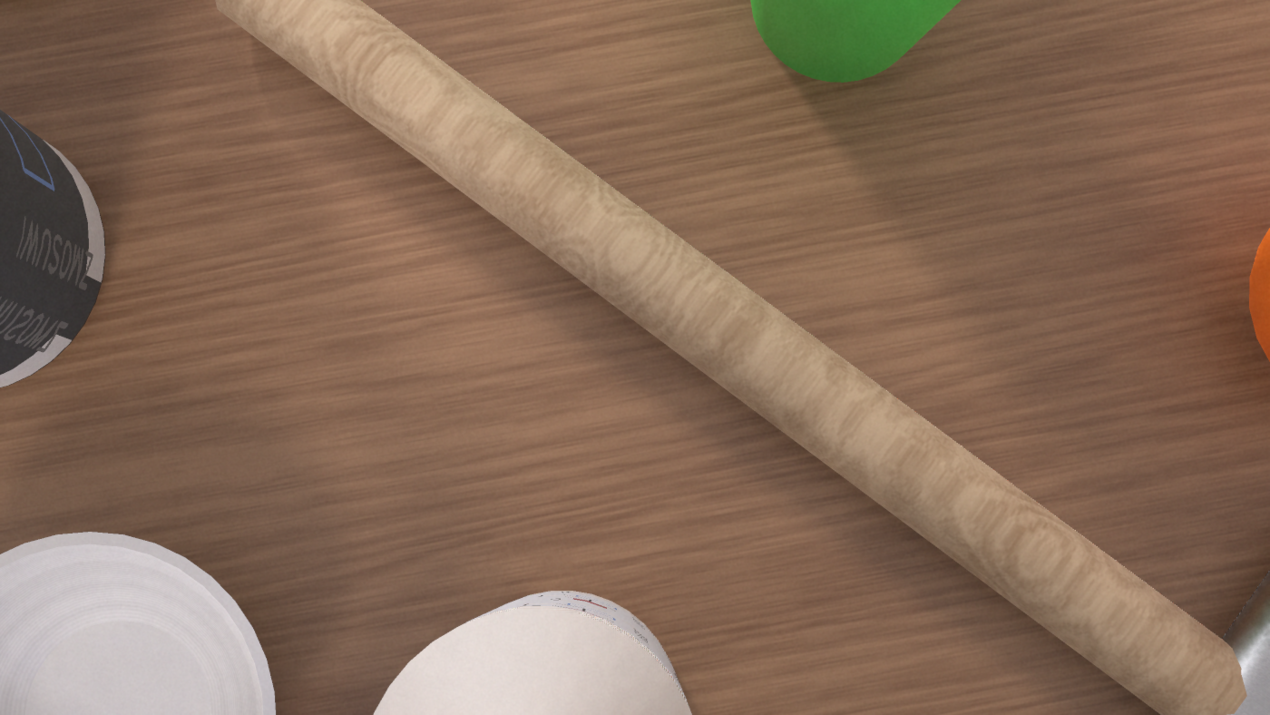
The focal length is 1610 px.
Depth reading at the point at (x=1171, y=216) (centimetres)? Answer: Roughly 43.8 centimeters.
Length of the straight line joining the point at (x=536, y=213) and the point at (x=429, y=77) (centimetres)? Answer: Best guess: 4.5 centimeters.
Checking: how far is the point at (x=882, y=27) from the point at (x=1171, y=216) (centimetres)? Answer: They're about 11.6 centimeters apart.
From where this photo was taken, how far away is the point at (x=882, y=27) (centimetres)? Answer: That's 37.4 centimeters.
